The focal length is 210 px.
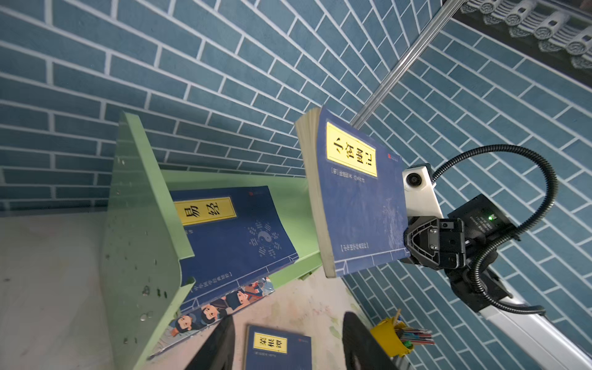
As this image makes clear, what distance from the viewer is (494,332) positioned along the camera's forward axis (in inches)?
24.49

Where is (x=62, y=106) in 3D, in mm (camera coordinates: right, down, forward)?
(-370, -148, 342)

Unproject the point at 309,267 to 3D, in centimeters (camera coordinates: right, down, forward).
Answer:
(6.1, 17.5, 60.0)

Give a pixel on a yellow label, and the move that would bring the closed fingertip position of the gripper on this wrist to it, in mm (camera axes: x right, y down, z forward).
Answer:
(351, 150), offset (61, -96, 102)

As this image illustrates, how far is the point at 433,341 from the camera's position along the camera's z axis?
0.72 meters

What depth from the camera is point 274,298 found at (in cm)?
62.1

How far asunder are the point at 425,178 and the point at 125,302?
0.44 metres

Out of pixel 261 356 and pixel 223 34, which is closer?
pixel 223 34

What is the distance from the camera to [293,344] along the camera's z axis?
54.8 centimetres

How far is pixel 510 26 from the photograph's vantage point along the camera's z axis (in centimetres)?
57.1

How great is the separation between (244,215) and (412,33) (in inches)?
30.57

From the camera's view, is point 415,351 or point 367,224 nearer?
point 367,224

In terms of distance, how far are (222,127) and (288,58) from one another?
0.730 ft

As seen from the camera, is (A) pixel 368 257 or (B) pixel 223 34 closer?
(A) pixel 368 257

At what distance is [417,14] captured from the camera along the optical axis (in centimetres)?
61.0

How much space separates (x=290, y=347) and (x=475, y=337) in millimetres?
596

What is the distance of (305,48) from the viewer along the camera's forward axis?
49.5 centimetres

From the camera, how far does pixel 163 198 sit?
180 millimetres
